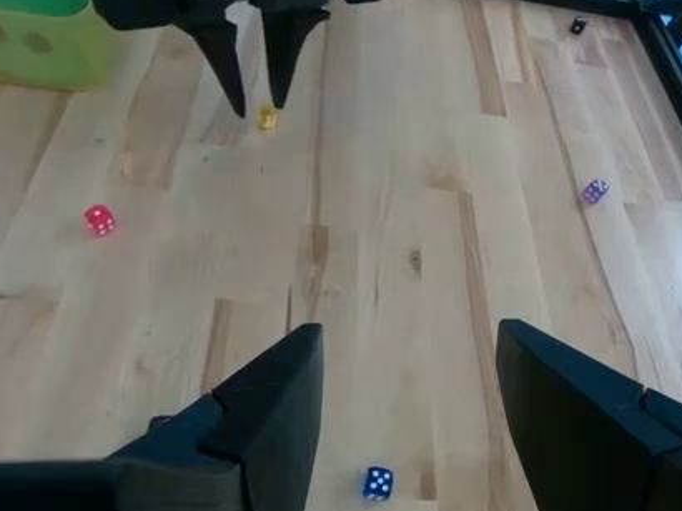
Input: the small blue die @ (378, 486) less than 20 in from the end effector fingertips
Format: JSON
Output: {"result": true}
